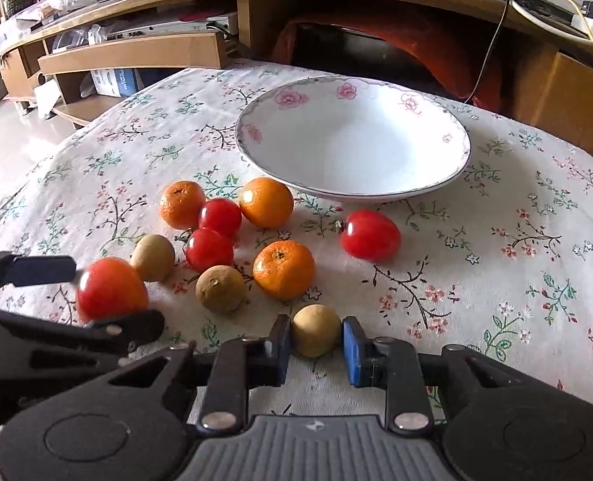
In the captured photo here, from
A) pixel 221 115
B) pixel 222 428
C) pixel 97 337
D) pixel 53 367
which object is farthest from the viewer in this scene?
pixel 221 115

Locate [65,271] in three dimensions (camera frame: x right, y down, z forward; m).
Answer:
(-0.154, 0.020, 0.178)

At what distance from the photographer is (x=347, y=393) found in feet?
0.47

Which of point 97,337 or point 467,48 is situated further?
point 467,48

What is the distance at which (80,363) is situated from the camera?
8.9cm

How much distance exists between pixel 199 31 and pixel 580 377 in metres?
0.55

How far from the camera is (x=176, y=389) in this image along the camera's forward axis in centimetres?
7.1

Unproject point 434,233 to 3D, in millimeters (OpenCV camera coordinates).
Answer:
(91, -5, 203)

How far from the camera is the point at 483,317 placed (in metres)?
0.16

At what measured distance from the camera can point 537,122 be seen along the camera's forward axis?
0.937ft

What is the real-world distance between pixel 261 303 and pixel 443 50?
423 mm

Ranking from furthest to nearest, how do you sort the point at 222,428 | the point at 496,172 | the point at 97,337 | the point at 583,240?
1. the point at 496,172
2. the point at 583,240
3. the point at 97,337
4. the point at 222,428

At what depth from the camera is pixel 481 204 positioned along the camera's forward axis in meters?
0.22

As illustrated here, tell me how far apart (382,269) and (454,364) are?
0.375ft

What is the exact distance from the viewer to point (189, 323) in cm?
17.2

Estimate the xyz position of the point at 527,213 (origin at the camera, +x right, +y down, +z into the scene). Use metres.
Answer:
(0.177, -0.022, 0.206)

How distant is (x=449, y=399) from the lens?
0.237ft

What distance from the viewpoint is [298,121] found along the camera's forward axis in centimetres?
27.9

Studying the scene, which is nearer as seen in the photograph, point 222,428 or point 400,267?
point 222,428

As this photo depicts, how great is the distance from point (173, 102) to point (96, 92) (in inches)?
25.71

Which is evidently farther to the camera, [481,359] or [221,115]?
[221,115]

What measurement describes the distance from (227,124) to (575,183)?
1.135 feet

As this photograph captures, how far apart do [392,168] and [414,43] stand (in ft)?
0.81
